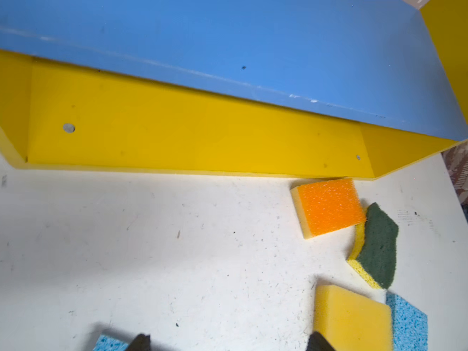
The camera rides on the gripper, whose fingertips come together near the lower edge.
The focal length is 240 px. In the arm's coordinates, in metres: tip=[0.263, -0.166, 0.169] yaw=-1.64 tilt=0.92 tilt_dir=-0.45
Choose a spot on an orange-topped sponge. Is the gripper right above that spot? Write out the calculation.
Orange-topped sponge: at (328, 206)
Where the gripper would land: (156, 319)
Error right in the picture ~ 0.224 m
Error up in the picture ~ 0.134 m
Picture right, in the arm's axes = (cos(yaw), sin(yaw)) = (cos(-1.64), sin(-1.64)) = (-0.069, -0.998)
Picture up, in the arm's axes = (-sin(yaw), cos(yaw)) = (0.998, -0.069)
Move = error right * picture right + error up * picture up = 0.224 * (-0.069, -0.998) + 0.134 * (0.998, -0.069) = (0.118, -0.233) m
Goal = tip + move = (0.263, -0.166) + (0.118, -0.233) = (0.381, -0.399) m
Length of the move = sqrt(0.118**2 + (-0.233)**2) = 0.261 m
Lined up (within 0.02 m)? 0.261 >= 0.02, so no
